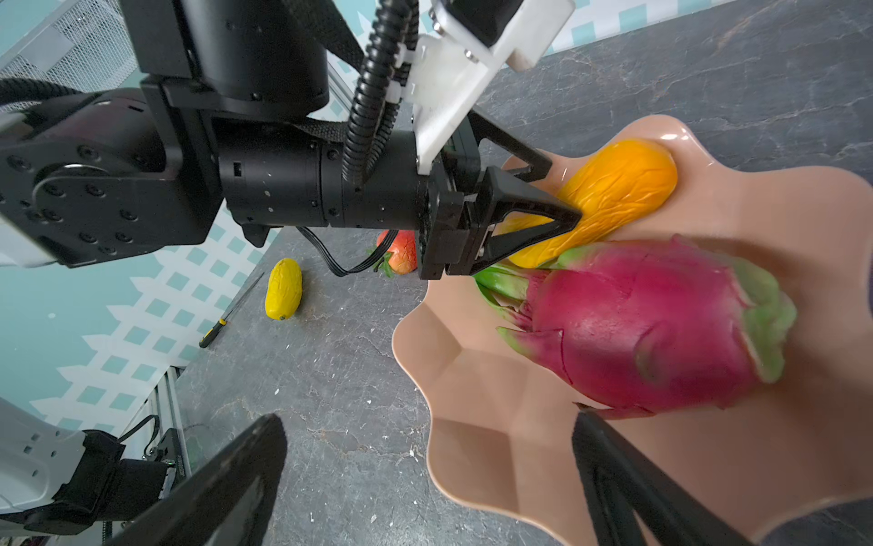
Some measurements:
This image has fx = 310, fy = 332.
**Question:** In a depth visualization where nearer surfaces are drawn brighter, which would appear brighter, the dragon fruit near (656, 323) or the yellow oblong fruit near (286, 277)?
A) the yellow oblong fruit B) the dragon fruit
**Answer:** B

**Question:** Suppose a light puff of air blows the strawberry near (398, 262) slightly toward the camera's right. Do the strawberry near (398, 262) and the dragon fruit near (656, 323) end up further apart or closer together?
A) further apart B) closer together
**Answer:** B

**Question:** A robot ignoring depth compares the image sizes of the dragon fruit near (656, 323) and the strawberry near (398, 262). Would it overestimate or underestimate the true size of the strawberry near (398, 262) relative to the dragon fruit near (656, 323)?
A) overestimate B) underestimate
**Answer:** B

**Question:** To approach the yellow oblong fruit near (286, 277) from its side facing toward the gripper, should you come in from the right or left, in the camera's view?
A) right B) left
**Answer:** A

**Question:** Viewing this photo the right way up, on which side of the yellow oblong fruit near (286, 277) does the dragon fruit near (656, 323) appear: right or left?
A) left B) right
**Answer:** B

**Question:** For someone looking through this camera's viewfinder, is the fruit bowl near (768, 459) on their right or left?
A) right B) left
**Answer:** A

